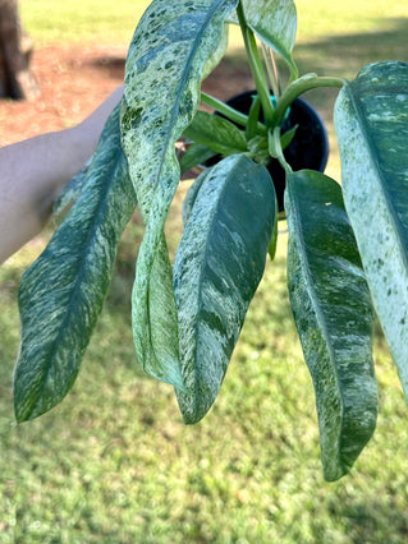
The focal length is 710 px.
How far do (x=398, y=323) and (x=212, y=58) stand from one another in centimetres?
28

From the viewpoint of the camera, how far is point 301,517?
1.65 m

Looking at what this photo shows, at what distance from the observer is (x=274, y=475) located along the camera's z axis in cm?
177

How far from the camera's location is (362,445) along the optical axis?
68 centimetres

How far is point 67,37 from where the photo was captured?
664cm

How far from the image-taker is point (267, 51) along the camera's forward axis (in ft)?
3.56

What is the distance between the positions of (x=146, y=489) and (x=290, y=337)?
2.47ft

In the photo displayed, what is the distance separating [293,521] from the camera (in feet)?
5.38

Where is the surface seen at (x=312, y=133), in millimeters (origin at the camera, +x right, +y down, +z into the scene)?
(173, -221, 1110)

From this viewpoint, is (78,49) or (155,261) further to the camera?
(78,49)

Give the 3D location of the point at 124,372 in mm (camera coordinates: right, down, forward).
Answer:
(-238, 302, 2157)

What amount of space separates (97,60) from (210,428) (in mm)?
4387

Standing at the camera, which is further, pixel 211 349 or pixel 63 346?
pixel 63 346

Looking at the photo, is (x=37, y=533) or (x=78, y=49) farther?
(x=78, y=49)

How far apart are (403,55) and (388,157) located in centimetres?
571

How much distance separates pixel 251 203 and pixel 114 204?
0.55ft

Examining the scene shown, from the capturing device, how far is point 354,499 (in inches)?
66.5

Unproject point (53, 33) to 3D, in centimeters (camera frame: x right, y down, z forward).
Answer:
(-147, -232, 687)

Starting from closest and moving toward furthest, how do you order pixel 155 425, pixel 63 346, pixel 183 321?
pixel 183 321
pixel 63 346
pixel 155 425

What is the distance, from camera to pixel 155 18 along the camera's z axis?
0.65 metres

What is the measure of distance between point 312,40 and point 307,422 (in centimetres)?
533

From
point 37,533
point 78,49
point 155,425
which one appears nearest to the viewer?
point 37,533

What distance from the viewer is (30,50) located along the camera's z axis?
16.2 ft
